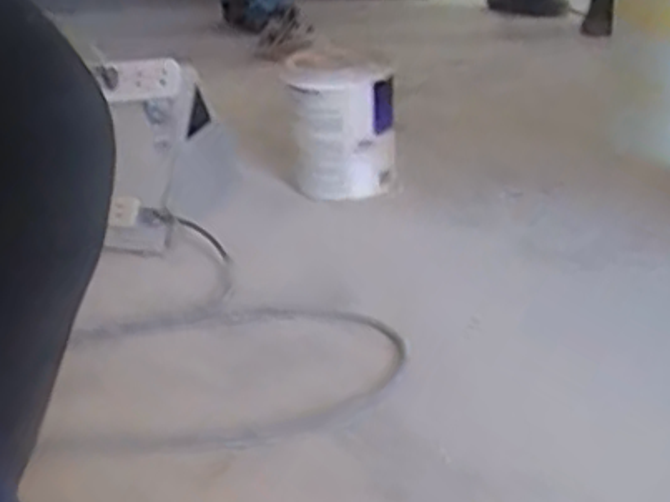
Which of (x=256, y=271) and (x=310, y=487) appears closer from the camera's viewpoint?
(x=310, y=487)

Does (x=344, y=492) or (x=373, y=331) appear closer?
(x=344, y=492)

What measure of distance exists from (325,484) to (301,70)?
77.2cm

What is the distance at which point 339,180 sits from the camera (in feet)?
4.754

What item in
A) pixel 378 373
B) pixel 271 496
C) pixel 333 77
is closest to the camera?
pixel 271 496

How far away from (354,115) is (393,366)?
1.724 feet

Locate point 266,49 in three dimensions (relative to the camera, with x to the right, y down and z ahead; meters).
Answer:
(-0.181, -0.537, 2.479)

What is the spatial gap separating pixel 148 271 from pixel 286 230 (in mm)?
372

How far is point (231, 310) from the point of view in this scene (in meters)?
1.151

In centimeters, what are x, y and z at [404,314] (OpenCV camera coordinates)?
(11.1, 10.2, 149.6)

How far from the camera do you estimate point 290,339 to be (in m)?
1.090

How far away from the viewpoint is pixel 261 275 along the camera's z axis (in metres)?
1.646

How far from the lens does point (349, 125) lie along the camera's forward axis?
4.784 feet

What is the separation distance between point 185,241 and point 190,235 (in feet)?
0.042

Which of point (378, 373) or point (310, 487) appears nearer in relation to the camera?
point (310, 487)

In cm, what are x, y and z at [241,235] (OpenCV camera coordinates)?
(-16.8, -2.9, 168.2)

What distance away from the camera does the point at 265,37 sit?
2.449m

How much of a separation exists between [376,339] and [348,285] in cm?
45.7

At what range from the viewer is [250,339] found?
3.572 feet

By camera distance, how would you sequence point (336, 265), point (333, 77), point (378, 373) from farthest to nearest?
point (336, 265)
point (333, 77)
point (378, 373)

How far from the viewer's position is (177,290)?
4.279 feet

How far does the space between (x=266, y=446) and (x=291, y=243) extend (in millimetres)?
761

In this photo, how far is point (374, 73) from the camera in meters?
1.401
